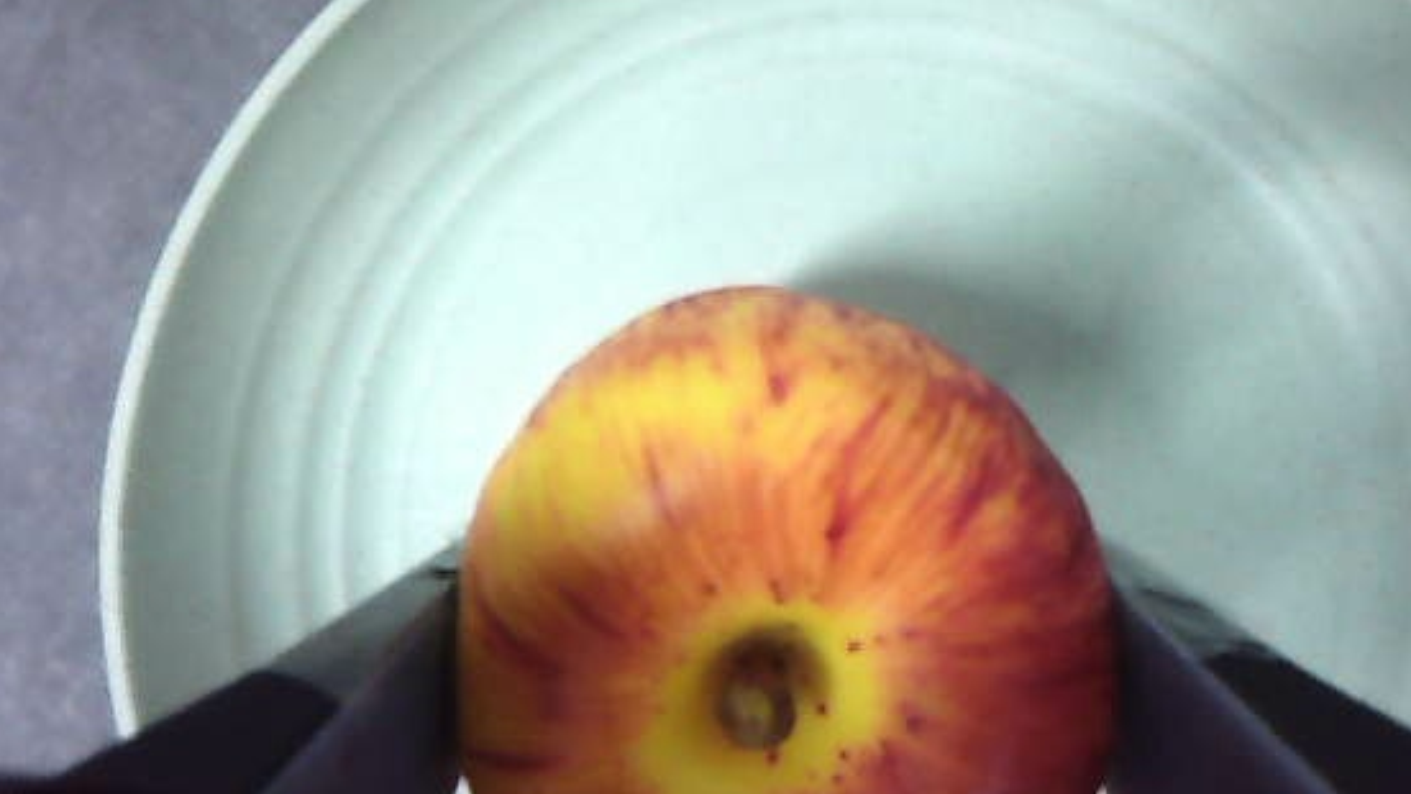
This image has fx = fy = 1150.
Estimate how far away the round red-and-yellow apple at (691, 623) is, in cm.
10.4
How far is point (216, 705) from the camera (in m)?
0.090
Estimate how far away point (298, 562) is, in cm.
15.8
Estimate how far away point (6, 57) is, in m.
0.181
